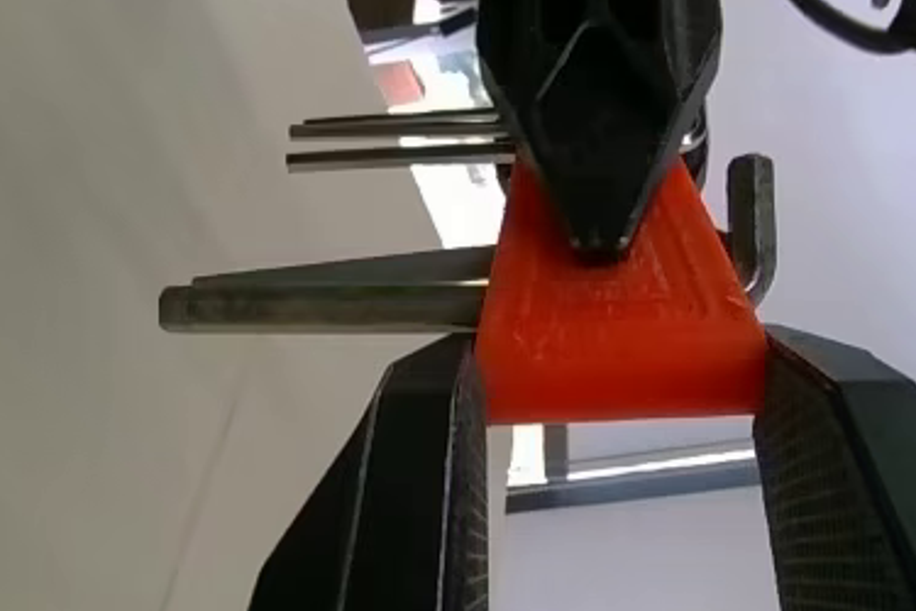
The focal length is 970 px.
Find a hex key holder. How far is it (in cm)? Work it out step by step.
Location: (611, 323)
Edges: (484, 297), (740, 285)
Apparent size = √((740 − 484)² + (297 − 285)²) = 256 px
Physical size ≈ 2.6 cm
Distance = focal length × physical size ÷ apparent size = 970 × 2.6 ÷ 256 = 9.9 cm
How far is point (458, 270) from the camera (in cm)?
10.5
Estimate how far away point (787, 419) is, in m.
0.084
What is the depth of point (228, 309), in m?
0.114
